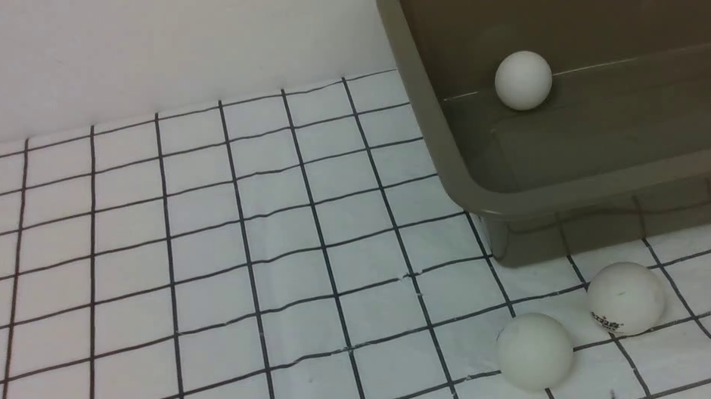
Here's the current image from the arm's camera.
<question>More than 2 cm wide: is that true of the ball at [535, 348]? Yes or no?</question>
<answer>Yes</answer>
